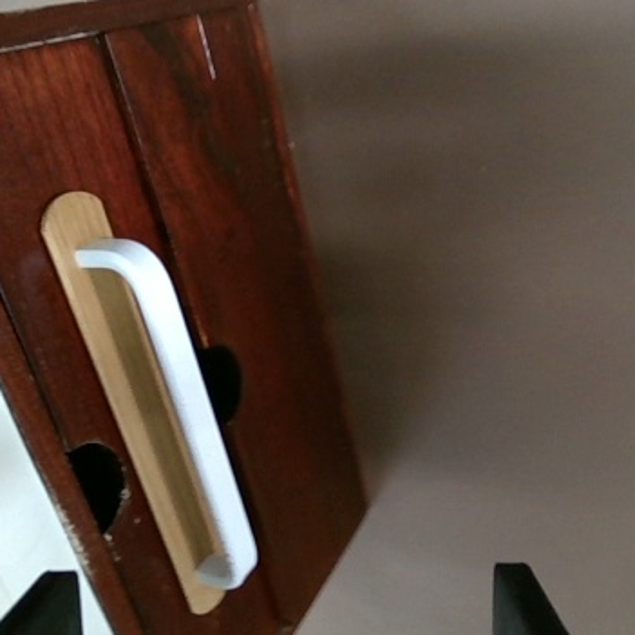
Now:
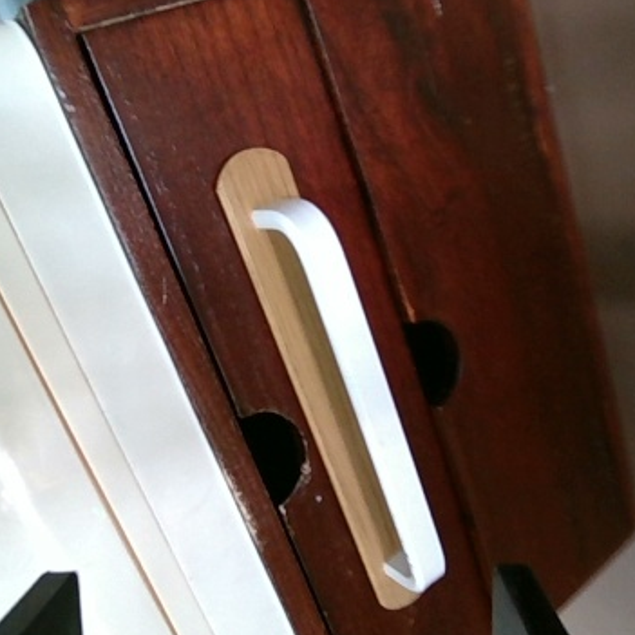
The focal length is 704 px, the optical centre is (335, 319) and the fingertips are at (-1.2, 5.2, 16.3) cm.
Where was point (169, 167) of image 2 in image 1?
out of view
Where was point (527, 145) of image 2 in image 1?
[279, 192]
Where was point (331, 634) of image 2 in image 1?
out of view
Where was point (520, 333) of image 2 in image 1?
[281, 352]
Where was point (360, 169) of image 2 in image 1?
[160, 211]
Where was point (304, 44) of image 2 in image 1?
[110, 97]
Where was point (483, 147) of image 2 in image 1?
[249, 193]
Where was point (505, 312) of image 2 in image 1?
[270, 334]
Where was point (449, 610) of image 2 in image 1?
[243, 606]
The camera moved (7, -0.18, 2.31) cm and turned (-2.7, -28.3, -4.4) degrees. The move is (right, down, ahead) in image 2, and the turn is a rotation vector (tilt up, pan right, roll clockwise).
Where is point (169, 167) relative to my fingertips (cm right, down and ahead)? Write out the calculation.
Same point in image 1: out of view, so can't triangulate
Depth by eye ≈ 23.5 cm
Right of the camera = (x - centre x) * depth / focal length = (169 - 335) * 23.5 / 704 = -5.5 cm
Down from the camera = (y - centre y) * depth / focal length = (167 - 319) * 23.5 / 704 = -5.1 cm
Offset = (right, down, depth) - fingertips = (-5.5, -5.1, 23.5) - (-1.2, 5.2, 16.3) = (-4.3, -10.3, 7.2) cm
Would closing now pinch that exact spot? no
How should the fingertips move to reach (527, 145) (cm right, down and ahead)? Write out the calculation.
Same point in image 1: (279, 192)
Lens distortion: small
Without the rotation = (279, 192) rotated by (2.7, 28.3, 4.4) degrees = (659, 153)
Parallax in x = 659 - 527 = 132 px
Pixels from centre = 659 - 335 = 324 px
Depth = (focal length * move right - pixels from centre * move ahead) / parallax = (704 * 7 - 324 * 2.31) / 132 = (4928 - 748.44) / 132 = 4179.56 / 132 = 31.7 cm
Right of the camera = (x - centre x) * depth / focal length = (527 - 335) * 31.7 / 704 = 8.6 cm
Down from the camera = (y - centre y) * depth / focal length = (145 - 319) * 31.7 / 704 = -7.8 cm
Offset = (right, down, depth) - fingertips = (8.6, -7.8, 31.7) - (-1.2, 5.2, 16.3) = (9.8, -13.0, 15.4) cm
Would closing now pinch that exact spot? no
